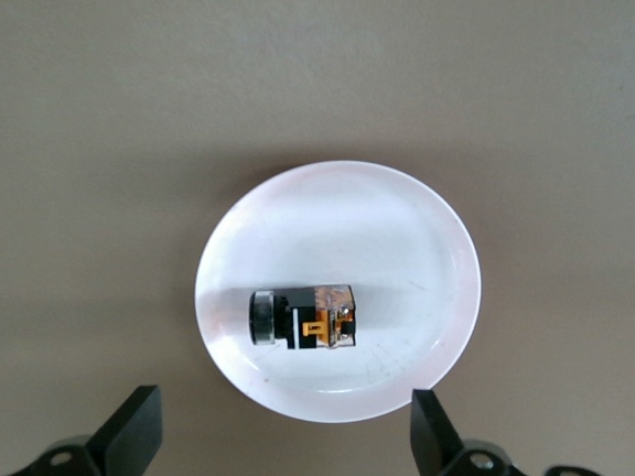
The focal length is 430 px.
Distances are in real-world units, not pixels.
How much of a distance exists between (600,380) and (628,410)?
1.64 inches

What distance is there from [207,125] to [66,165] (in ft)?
0.30

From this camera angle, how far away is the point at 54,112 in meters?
0.25

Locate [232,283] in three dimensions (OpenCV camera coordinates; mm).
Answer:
(-57, 30, 282)

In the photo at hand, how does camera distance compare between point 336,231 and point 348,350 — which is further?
point 348,350

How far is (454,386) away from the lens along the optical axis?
322 millimetres

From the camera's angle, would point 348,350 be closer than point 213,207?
No

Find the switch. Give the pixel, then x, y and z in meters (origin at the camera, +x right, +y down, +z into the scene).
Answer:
(305,318), at (-0.007, 0.049, 0.259)

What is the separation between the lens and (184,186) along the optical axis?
0.27 metres

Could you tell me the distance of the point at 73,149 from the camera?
0.26 metres

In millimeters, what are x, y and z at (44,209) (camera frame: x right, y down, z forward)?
(-173, -18, 269)

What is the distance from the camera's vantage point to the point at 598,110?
0.27 m

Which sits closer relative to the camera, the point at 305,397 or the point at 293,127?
the point at 293,127

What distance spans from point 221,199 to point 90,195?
8.1 cm

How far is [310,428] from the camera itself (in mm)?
326

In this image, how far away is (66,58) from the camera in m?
0.24

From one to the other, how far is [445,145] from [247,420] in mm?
244

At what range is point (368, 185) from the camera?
26.8 centimetres
